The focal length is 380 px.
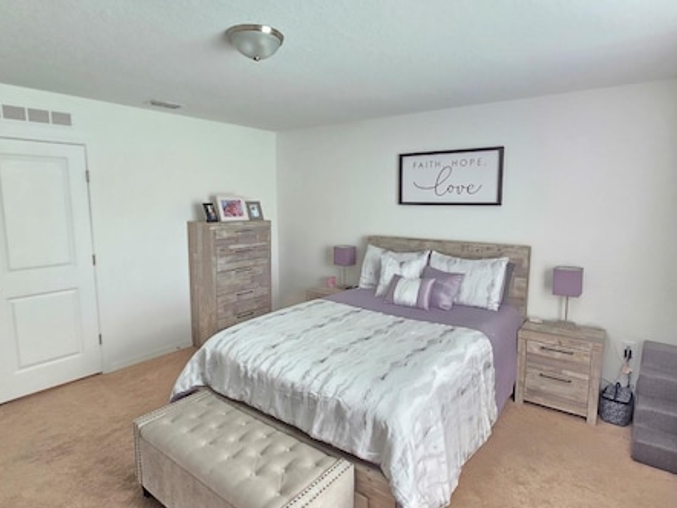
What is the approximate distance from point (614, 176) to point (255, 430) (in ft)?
9.77

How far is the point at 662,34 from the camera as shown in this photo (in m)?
1.84

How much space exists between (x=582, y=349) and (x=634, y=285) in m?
0.66

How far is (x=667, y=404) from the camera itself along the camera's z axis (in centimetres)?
232

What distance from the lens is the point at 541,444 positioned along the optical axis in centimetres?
244

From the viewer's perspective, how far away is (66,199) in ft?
10.5

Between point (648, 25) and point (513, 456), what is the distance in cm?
243

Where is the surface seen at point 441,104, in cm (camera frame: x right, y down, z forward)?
(92, -133, 331)

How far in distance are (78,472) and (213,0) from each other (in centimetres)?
257

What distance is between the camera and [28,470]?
2.27 metres

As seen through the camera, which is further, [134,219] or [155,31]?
[134,219]

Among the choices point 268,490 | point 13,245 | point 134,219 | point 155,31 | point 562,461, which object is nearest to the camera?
point 268,490

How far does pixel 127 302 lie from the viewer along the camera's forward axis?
3667mm

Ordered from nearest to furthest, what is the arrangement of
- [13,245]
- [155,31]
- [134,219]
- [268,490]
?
[268,490]
[155,31]
[13,245]
[134,219]

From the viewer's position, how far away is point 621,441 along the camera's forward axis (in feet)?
8.06

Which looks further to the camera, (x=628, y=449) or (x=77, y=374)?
(x=77, y=374)

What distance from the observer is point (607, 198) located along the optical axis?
281 centimetres

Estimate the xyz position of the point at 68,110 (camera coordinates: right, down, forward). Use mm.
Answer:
(-2183, -1167, 3114)

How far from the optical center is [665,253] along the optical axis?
264 cm

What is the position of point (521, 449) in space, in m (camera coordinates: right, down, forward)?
(1.15, 1.22, 2.40)

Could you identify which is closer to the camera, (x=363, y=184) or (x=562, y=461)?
(x=562, y=461)

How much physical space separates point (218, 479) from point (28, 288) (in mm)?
2525

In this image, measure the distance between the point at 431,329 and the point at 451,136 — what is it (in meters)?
1.89
